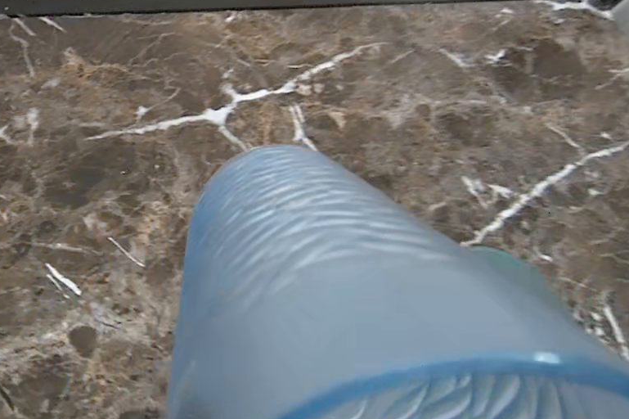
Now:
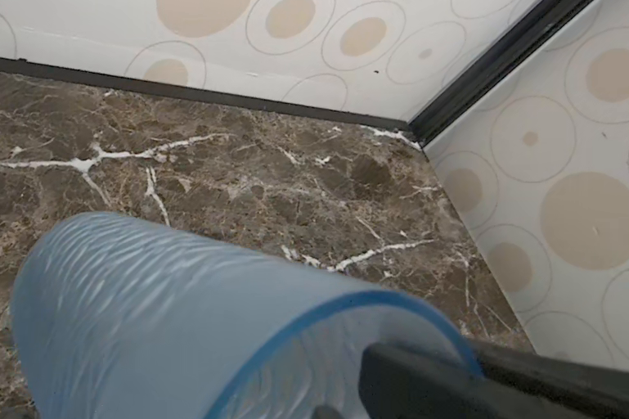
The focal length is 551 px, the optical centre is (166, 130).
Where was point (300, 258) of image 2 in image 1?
[487, 189]
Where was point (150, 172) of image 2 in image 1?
[296, 110]
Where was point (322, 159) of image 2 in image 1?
[495, 55]
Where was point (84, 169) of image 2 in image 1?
[220, 121]
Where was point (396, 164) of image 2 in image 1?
[585, 44]
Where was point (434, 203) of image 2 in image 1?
out of view
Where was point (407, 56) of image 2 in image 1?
out of view
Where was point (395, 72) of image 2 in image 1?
out of view
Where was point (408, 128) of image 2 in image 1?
out of view
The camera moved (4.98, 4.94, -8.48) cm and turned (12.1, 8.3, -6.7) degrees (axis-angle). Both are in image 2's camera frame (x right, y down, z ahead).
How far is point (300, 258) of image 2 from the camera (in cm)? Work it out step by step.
Same point in image 1: (487, 189)
Lens distortion: small, but non-square pixels can throw off triangulation
Depth by eye ≈ 54.0 cm
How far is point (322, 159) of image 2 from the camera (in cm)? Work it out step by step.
Same point in image 1: (495, 55)
Lens distortion: small
Corrected for the turn = (495, 55) rotated by (-12.1, -8.3, 6.7) degrees = (394, 205)
Parallax in x = 394 - 322 = 72 px
Pixels from centre = 394 - 166 = 228 px
Depth = (focal length * move right - pixels from centre * move ahead) / parallax = (551 * 4.98 - 228 * (-8.48)) / 72 = (2743.98 - (-1933.44)) / 72 = 4677.42 / 72 = 65.0 cm
